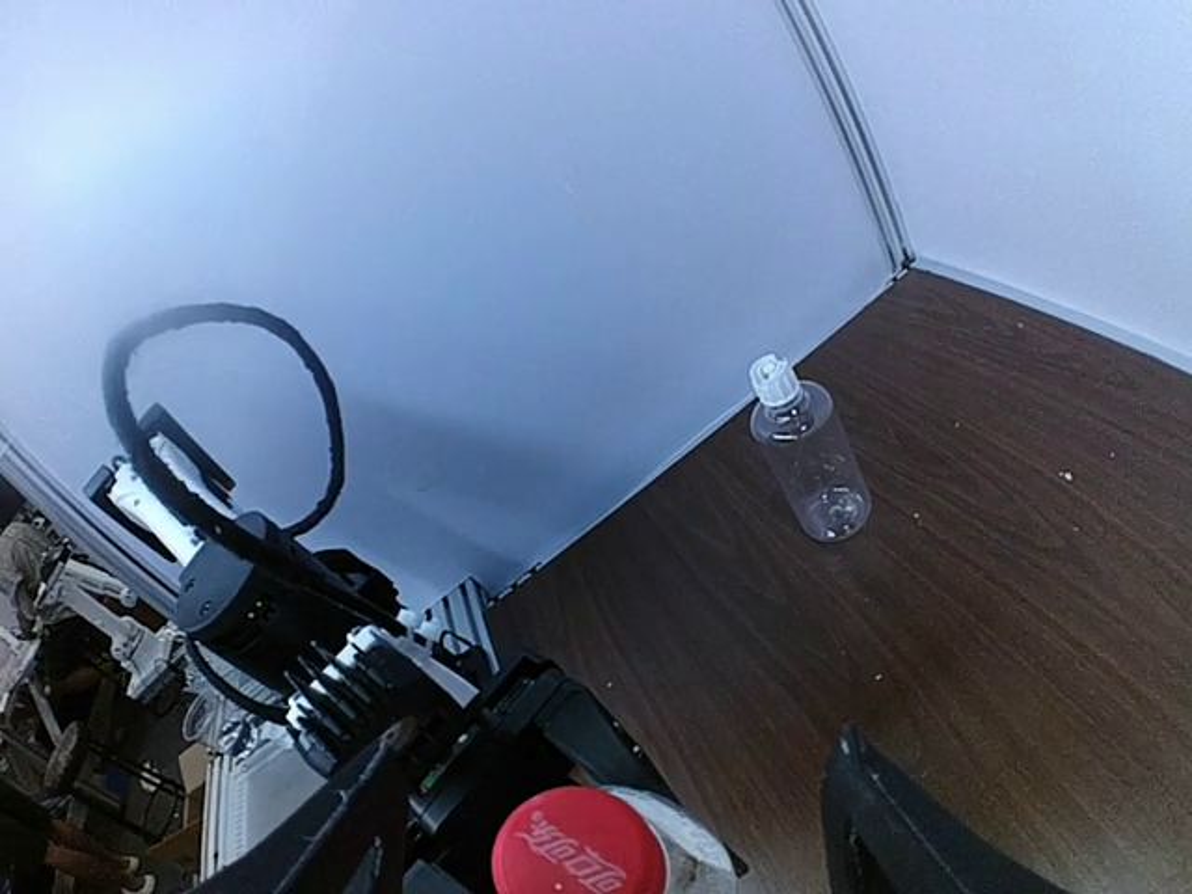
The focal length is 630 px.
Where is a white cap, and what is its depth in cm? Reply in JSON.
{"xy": [772, 373], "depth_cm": 44.6}
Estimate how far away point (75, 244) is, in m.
0.443
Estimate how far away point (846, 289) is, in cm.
79.6
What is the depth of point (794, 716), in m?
0.441
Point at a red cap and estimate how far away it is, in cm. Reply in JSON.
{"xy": [572, 839], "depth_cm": 9.3}
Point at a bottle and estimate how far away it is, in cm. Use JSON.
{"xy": [796, 427], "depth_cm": 46.0}
